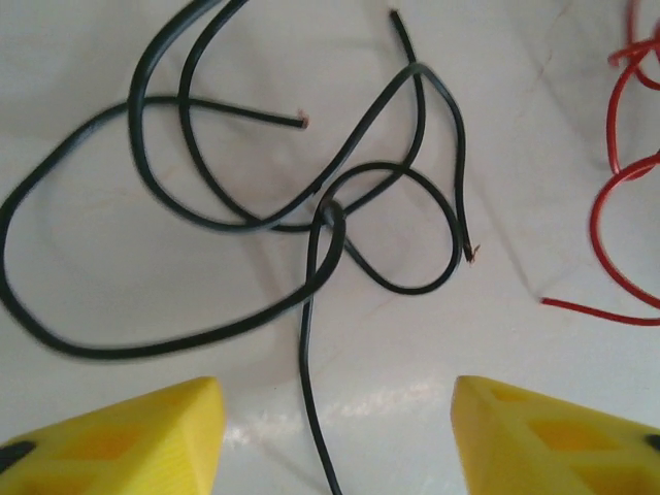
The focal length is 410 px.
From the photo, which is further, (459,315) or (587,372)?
(587,372)

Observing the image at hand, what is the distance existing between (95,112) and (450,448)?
0.593 feet

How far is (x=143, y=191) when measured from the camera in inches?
4.95

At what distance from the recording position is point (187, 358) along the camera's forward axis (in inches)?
5.23

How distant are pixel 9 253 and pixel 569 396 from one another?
231 millimetres

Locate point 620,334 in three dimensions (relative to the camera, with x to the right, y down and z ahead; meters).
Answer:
(0.145, 0.044, 0.201)

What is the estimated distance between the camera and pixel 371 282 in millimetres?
154

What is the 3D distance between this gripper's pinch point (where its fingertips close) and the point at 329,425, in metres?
0.066

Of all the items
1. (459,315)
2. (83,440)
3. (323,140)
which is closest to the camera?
(83,440)

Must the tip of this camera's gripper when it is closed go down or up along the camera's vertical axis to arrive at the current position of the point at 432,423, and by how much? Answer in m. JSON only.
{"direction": "down", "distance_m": 0.038}

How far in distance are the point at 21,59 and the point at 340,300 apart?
122 millimetres

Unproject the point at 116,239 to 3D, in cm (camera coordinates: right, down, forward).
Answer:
(-6.6, -0.2, 12.4)

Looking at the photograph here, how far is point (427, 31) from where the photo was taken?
0.510 feet

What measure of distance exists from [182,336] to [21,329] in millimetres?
45

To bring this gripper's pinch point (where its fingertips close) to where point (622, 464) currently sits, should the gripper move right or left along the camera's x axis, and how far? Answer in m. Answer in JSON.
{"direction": "right", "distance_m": 0.040}

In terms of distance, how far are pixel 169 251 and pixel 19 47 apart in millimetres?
70

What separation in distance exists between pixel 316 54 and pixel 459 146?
0.066 meters

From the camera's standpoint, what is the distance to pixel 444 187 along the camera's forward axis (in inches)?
6.37

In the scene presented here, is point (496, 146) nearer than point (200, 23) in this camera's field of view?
No

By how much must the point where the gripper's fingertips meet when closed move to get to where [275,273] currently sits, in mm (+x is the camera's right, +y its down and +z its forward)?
(-21, -26, 48)

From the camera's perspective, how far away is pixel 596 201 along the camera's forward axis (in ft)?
0.621

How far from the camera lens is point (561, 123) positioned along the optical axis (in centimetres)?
18.0

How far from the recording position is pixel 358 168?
148 millimetres

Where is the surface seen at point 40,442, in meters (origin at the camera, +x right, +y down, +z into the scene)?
(-0.046, 0.031, 0.064)

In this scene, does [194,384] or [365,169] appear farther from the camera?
[365,169]

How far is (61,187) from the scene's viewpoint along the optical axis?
11.8 centimetres

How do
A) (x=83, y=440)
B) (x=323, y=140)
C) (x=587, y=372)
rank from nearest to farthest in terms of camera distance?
(x=83, y=440), (x=323, y=140), (x=587, y=372)
